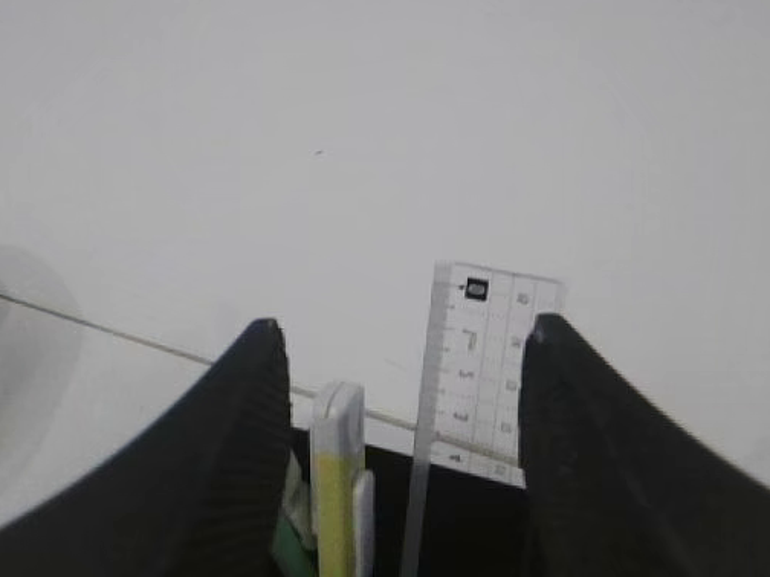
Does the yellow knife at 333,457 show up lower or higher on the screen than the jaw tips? Lower
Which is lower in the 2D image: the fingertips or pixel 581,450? Pixel 581,450
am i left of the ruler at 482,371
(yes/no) Yes
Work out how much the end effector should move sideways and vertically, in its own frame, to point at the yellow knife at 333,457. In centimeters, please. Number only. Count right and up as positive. [-1.5, -5.0]
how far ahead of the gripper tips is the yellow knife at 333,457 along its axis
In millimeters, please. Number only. 26
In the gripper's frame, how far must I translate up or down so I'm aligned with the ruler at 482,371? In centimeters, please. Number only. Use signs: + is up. -3.5
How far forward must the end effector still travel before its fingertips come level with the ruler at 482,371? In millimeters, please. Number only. 35
